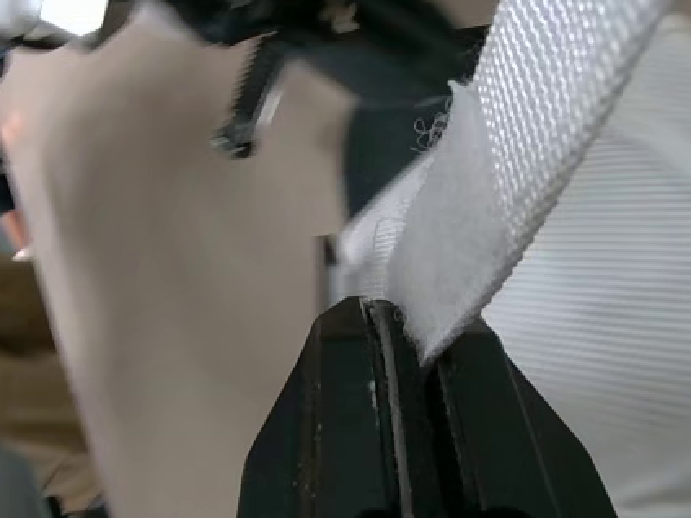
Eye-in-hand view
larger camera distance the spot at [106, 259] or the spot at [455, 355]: The spot at [106, 259].
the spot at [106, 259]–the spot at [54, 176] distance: 8.3 cm.
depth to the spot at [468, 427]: 6.2 cm.
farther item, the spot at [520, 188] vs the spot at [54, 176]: The spot at [54, 176].
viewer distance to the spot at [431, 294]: 7.2 cm.
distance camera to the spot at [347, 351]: 7.1 cm.
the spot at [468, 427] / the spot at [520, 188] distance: 2.4 cm.
